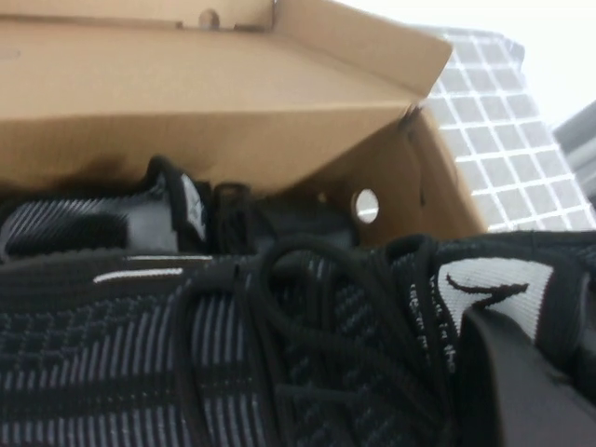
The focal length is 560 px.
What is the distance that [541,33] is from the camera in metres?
0.750

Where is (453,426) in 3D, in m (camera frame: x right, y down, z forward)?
(0.030, 0.037, 0.108)

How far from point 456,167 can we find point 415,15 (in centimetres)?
33.6

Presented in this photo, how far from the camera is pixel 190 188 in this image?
0.272m

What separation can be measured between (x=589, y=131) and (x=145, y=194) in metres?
0.945

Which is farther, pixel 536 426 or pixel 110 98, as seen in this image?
pixel 110 98

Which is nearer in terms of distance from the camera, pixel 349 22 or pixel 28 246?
pixel 28 246

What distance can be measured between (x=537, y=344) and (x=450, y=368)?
0.066ft

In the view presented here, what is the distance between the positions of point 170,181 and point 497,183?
1.309 ft

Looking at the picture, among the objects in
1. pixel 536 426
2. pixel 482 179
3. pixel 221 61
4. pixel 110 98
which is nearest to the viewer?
pixel 536 426

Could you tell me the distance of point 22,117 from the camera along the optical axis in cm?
24.3

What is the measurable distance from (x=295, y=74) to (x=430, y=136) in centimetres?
9.7

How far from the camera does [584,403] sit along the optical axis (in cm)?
7.9

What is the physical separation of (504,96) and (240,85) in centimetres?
41.6

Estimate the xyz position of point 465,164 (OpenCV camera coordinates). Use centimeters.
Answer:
(16.7, -6.5, 55.2)

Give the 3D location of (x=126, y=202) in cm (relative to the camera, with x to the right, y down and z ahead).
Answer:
(-9.0, -1.5, 30.1)

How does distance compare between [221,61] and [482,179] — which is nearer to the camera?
[221,61]

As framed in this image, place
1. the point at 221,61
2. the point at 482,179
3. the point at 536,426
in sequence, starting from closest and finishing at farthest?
the point at 536,426, the point at 221,61, the point at 482,179

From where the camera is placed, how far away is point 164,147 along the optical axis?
0.982 ft

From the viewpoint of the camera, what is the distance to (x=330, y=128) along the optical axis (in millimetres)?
355

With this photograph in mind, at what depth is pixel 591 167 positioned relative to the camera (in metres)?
1.004

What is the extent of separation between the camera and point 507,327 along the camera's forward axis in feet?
0.331

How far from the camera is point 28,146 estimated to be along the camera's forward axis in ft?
0.849
